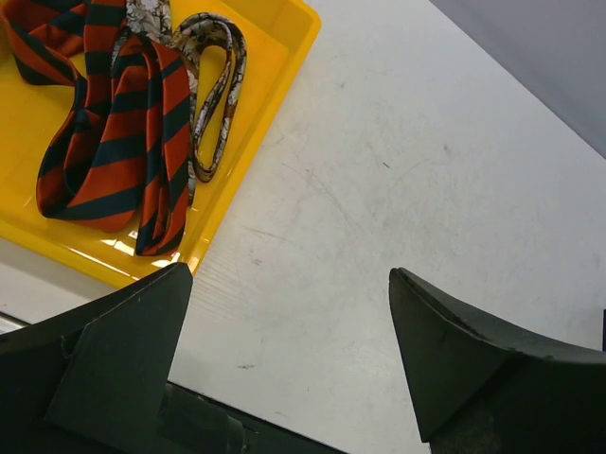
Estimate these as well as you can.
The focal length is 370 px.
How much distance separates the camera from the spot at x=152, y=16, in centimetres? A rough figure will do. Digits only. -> 38
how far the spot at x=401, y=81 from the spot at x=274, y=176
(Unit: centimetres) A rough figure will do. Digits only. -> 28
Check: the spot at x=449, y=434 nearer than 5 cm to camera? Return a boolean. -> False
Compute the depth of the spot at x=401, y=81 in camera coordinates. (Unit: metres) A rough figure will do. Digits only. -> 0.56
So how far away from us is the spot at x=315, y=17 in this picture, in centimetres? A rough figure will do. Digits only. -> 43
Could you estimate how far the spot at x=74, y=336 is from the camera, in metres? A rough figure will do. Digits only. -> 0.08
